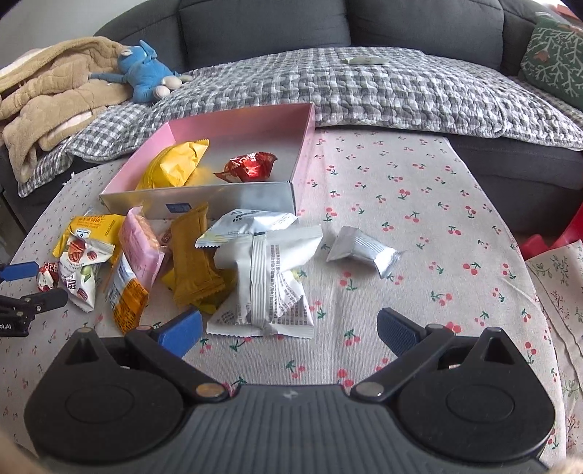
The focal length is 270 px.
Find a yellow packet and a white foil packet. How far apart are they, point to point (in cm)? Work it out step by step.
Yellow packet: at (175, 163), depth ≈ 30.0 cm
White foil packet: at (268, 303), depth ≈ 16.6 cm
Offset across the image ≈ 18.6 cm
Depth offset = 30.0 - 16.6 = 13.4 cm
Total distance = sqrt(offset across the image^2 + depth offset^2) = sqrt(18.6^2 + 13.4^2) = 22.9 cm
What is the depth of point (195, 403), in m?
0.05
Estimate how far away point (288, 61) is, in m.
0.57
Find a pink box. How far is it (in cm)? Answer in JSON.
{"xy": [282, 130], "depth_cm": 38.1}
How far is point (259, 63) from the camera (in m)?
0.62
